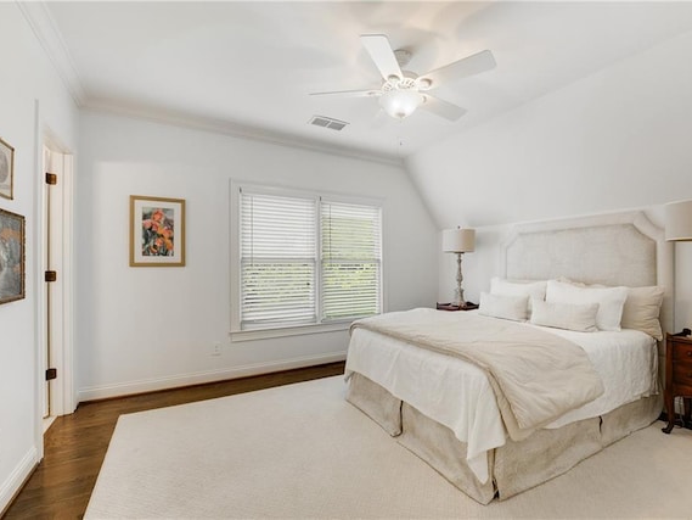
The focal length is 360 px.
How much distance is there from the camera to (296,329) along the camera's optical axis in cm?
438

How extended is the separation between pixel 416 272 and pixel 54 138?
14.0 ft

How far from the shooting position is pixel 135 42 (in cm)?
251

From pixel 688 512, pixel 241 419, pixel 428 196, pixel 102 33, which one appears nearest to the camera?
pixel 688 512

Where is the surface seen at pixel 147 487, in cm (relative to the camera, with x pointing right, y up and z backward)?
(-113, -130, -209)

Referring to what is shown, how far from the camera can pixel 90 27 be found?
2.36 meters

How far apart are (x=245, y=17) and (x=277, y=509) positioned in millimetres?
2806

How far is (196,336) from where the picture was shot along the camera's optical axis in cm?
383

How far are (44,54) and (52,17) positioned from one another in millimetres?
325

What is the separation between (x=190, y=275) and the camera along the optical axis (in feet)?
12.5

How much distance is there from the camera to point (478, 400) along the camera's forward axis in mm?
1877

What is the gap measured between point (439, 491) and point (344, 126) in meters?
3.42

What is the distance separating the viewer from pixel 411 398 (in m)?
2.40

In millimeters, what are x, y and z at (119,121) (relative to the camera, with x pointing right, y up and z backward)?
(-2173, 1340, -3544)

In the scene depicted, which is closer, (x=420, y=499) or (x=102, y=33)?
(x=420, y=499)

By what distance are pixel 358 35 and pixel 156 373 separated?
3518 mm

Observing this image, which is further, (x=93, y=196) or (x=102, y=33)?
(x=93, y=196)

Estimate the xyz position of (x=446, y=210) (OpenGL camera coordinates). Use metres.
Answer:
(1.47, 0.72, -5.09)

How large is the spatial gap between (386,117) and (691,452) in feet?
11.4

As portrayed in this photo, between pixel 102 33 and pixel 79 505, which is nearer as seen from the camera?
pixel 79 505

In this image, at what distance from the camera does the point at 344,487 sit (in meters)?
2.02

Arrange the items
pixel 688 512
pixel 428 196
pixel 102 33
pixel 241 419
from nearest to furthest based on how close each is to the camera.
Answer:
pixel 688 512 → pixel 102 33 → pixel 241 419 → pixel 428 196

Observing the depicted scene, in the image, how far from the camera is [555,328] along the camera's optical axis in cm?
295
